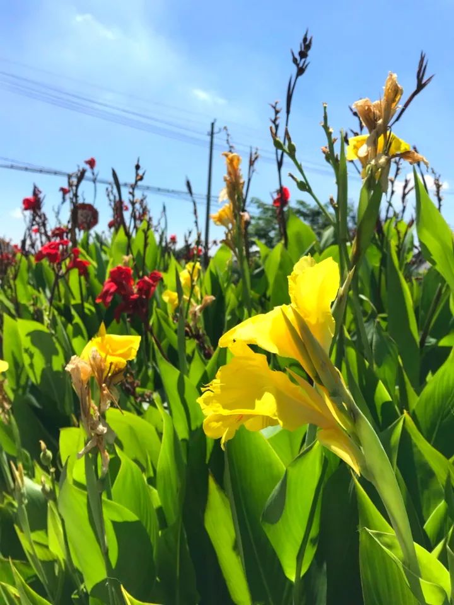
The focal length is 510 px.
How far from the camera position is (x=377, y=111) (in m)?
0.70

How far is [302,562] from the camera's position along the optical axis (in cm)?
63

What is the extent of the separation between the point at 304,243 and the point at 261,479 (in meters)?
1.16

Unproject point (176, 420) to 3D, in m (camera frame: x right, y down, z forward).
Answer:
(-0.09, 0.20, 0.88)

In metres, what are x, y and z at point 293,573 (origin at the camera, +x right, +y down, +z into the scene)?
(0.08, 0.34, 0.64)

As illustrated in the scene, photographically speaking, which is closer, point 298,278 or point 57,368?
point 298,278

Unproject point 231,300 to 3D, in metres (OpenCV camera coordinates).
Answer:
(0.02, -0.01, 1.63)

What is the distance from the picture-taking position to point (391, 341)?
104 cm

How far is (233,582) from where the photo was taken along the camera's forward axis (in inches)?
26.9

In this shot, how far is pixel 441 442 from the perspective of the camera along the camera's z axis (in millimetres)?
853

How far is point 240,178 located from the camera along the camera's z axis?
1291 millimetres

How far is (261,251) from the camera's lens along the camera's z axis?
2199 mm

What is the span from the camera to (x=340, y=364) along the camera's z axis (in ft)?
2.45

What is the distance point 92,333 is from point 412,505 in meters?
1.30

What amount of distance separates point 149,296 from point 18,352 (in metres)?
0.43

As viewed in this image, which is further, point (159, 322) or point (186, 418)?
point (159, 322)

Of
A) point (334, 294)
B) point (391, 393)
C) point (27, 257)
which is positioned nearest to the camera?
point (334, 294)

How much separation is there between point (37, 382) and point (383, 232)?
1.11 metres

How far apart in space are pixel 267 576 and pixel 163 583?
15 centimetres

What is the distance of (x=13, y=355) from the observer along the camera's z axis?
1.43 meters

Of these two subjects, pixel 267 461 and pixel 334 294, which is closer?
pixel 334 294

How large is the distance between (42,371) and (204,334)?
0.47m

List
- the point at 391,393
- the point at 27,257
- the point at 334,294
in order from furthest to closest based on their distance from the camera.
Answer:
the point at 27,257, the point at 391,393, the point at 334,294
